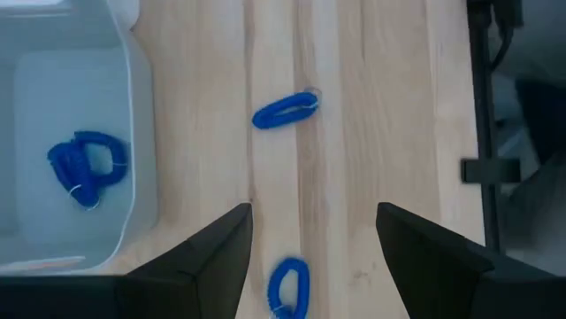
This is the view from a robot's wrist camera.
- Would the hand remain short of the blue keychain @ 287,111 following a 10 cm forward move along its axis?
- Yep.
